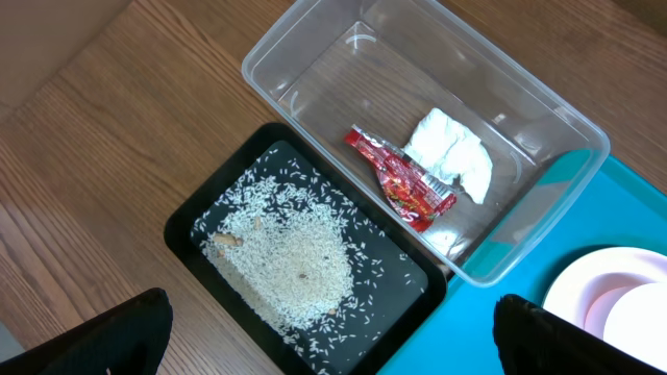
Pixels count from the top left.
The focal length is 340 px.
Query: If you stood behind the camera looking the way it points, which hand would be on the side of the white napkin @ (443, 147): left or right? Return JSON.
Result: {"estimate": "right"}
Query: Which item needs a wide doorway for the arm to carry it through, the rice or the white napkin @ (443, 147)? Return JSON.
Result: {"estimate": "the rice"}
Query: From the middle of the image, which direction, left or right, should a sideways sweep go so that it meets the white napkin @ (443, 147) on its way to the border? Return JSON.
Result: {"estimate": "right"}
